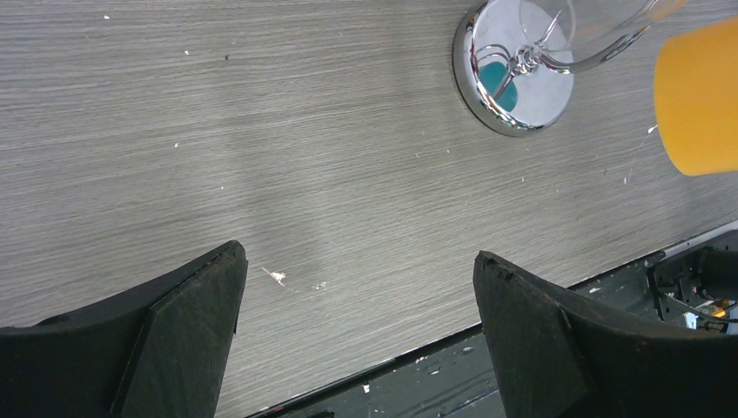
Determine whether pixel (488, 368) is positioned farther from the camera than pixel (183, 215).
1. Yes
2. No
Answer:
1
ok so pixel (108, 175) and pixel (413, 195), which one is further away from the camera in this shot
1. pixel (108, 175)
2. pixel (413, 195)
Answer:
2
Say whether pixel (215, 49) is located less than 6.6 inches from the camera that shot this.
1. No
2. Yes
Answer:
1
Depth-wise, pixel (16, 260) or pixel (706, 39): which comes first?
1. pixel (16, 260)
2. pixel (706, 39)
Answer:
2
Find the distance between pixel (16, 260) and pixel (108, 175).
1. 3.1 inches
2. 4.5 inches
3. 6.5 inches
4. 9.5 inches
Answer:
1
